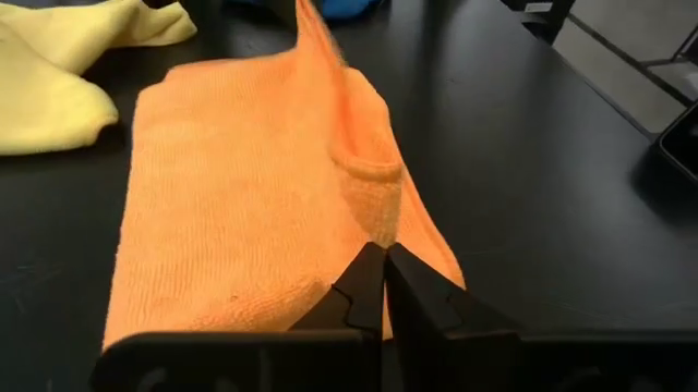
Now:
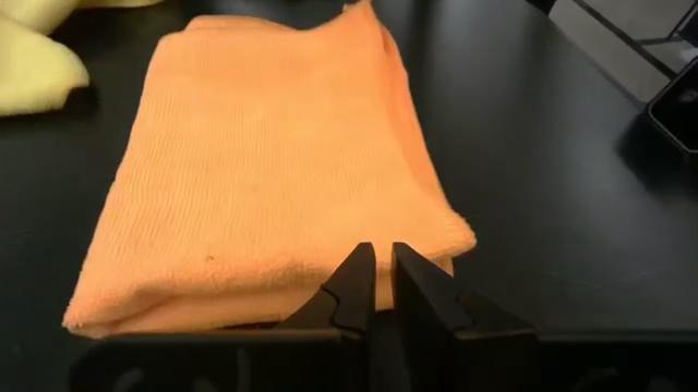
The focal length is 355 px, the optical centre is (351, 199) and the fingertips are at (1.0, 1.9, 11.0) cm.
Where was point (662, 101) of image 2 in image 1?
[672, 134]
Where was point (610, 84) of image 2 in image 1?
[618, 115]
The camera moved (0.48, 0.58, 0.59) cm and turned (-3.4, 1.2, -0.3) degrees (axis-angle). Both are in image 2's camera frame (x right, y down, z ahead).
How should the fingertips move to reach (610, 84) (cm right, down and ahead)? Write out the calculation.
Same point in image 1: (618, 115)
Lens distortion: small, but the point shifts too little to triangulate reliably
Estimated depth ≈ 24.6 cm
Right of the camera ≈ 18.2 cm
Down from the camera ≈ -8.1 cm
Offset = (right, down, depth) − fingertips = (18.2, -8.1, 24.6) − (1.0, 1.9, 11.0) = (17.2, -10.0, 13.6) cm
Between the fingers? no
